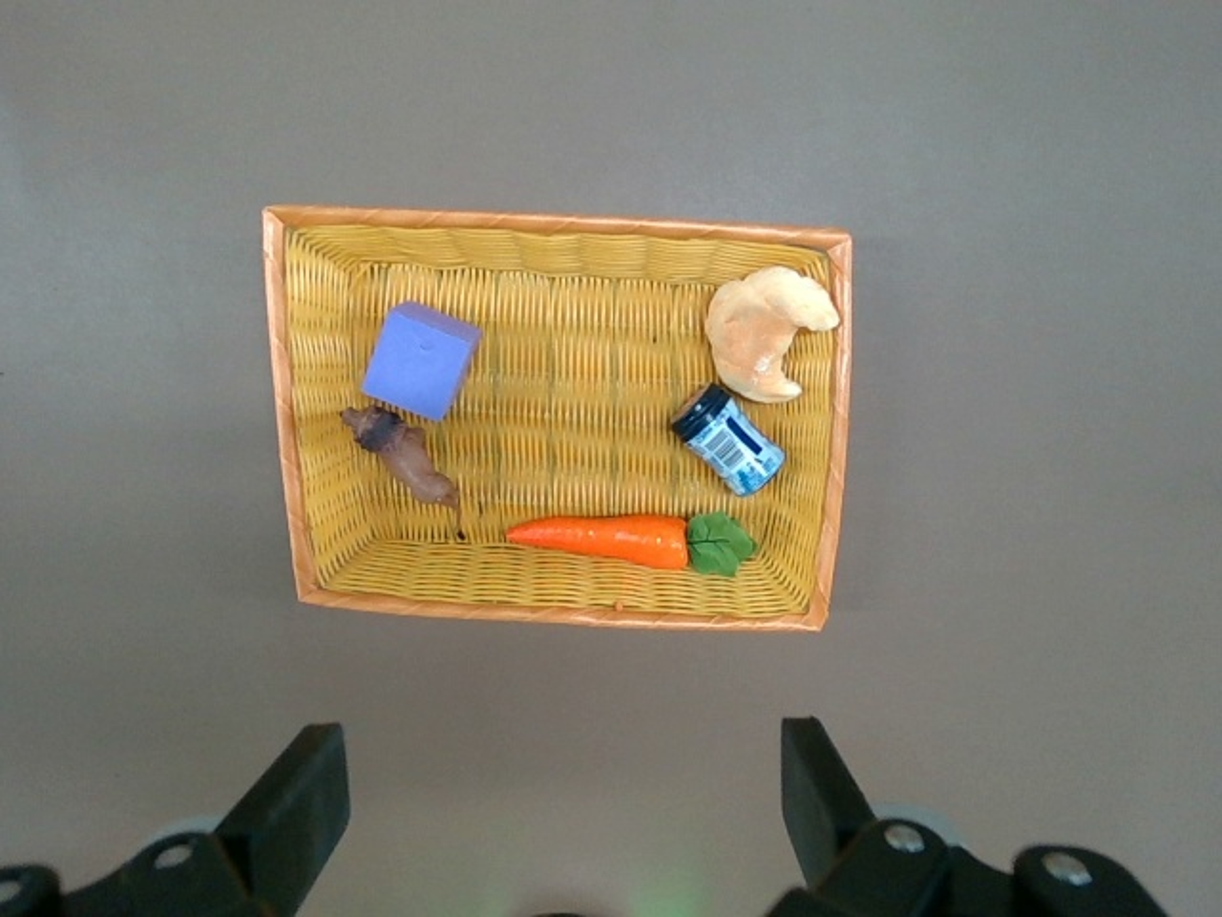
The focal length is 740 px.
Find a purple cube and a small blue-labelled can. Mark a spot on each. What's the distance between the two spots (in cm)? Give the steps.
Purple cube: at (426, 348), depth: about 50.2 cm
Small blue-labelled can: at (711, 425), depth: about 52.8 cm
Difference in the image plane: about 20.3 cm
Depth difference = 52.8 - 50.2 = 2.6 cm
Distance = sqrt(difference in the image plane^2 + depth difference^2) = sqrt(20.3^2 + 2.6^2) = 20.5 cm
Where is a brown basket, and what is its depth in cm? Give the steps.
Location: (587, 306)
Edge pixels: (277, 408), (846, 430)
Size in the image = sqrt((846 - 277)^2 + (430 - 408)^2) = 569 px
Actual size: about 39.2 cm
Depth = focal length * actual size / size in the image = 740 * 39.2 / 569 = 51.0 cm
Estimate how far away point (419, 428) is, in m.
0.558
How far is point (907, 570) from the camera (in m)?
0.590
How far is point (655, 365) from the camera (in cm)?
55.7
